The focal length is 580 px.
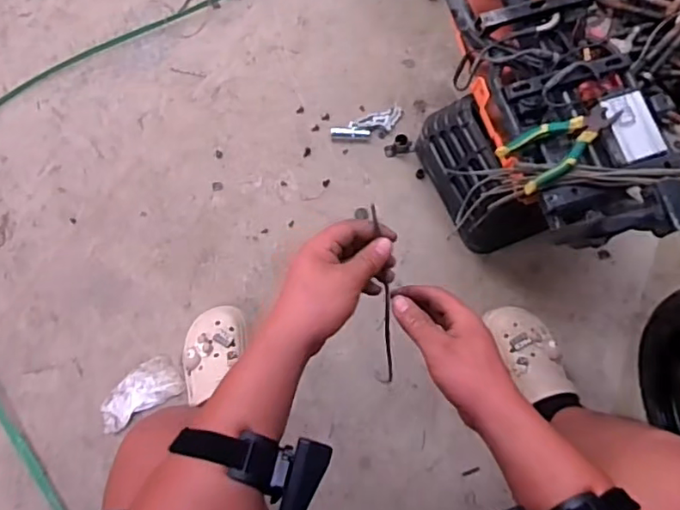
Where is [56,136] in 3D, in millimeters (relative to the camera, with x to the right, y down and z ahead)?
(-586, -244, 1159)

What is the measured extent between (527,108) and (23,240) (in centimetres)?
94.0

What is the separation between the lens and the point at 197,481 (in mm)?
442

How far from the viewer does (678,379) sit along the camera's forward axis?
2.883 feet

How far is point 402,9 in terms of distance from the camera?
4.204 ft

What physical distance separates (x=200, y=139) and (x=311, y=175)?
9.59 inches

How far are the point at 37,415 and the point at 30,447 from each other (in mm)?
52

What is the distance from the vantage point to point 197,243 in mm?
1115

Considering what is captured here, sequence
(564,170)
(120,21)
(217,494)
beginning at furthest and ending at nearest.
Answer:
(120,21) > (564,170) > (217,494)

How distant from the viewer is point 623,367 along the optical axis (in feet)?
3.563

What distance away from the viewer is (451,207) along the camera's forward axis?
1103 mm

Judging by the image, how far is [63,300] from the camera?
106.2 centimetres

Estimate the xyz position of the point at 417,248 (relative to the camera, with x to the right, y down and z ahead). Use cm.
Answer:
(15.1, -1.4, 115.5)

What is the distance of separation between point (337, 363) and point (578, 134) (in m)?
0.548

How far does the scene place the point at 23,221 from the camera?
1106 mm

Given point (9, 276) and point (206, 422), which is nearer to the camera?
point (206, 422)

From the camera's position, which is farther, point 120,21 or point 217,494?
point 120,21

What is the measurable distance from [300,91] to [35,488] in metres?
0.891

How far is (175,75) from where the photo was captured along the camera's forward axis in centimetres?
122.5

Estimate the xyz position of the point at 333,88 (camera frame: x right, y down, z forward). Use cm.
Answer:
(-1.5, -35.7, 122.4)

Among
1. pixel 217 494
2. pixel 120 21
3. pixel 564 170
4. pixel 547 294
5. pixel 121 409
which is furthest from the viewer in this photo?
pixel 120 21

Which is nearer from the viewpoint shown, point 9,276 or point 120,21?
point 9,276

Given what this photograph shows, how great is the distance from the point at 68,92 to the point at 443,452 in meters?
1.038
